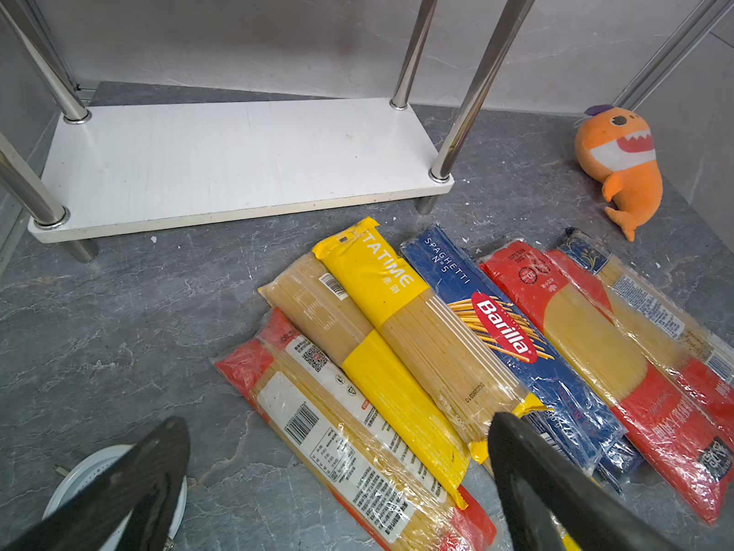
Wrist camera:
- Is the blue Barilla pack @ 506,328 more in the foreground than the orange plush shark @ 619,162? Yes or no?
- Yes
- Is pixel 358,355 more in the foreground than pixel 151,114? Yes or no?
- Yes
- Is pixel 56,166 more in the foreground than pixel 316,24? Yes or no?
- Yes
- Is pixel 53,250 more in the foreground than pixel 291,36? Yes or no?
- Yes
